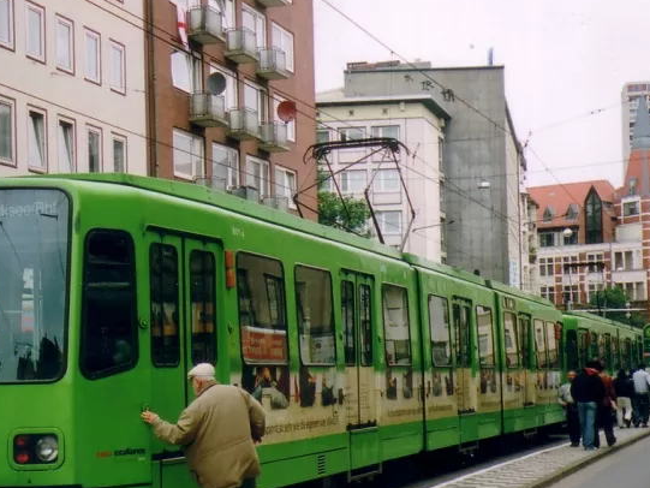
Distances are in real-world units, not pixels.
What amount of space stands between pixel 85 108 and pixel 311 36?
17273 mm

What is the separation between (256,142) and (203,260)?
33.2 m

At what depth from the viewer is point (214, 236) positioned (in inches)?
470

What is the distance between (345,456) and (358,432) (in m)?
0.60

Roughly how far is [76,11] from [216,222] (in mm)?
24144

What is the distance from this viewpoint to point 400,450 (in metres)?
17.9

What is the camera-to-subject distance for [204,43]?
4142 centimetres

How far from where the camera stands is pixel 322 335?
14.7 metres

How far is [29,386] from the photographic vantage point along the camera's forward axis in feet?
32.6

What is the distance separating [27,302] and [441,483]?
9.93 metres

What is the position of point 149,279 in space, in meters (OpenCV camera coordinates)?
(-1.42, 0.29, 10.72)

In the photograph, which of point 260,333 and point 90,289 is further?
point 260,333

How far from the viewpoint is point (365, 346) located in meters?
16.4

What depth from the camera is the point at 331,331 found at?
1499 centimetres

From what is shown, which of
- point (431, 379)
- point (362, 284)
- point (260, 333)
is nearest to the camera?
point (260, 333)

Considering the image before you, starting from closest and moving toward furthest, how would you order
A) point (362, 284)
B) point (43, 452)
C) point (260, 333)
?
point (43, 452)
point (260, 333)
point (362, 284)

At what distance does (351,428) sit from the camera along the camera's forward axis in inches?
615

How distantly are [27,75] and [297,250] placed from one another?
65.6 feet

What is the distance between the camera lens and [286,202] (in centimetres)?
4617

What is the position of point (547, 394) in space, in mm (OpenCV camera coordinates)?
(5084, 3449, 30297)

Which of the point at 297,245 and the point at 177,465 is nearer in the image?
the point at 177,465

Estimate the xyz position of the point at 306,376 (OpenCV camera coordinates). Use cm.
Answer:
(-19, 141, 1409)
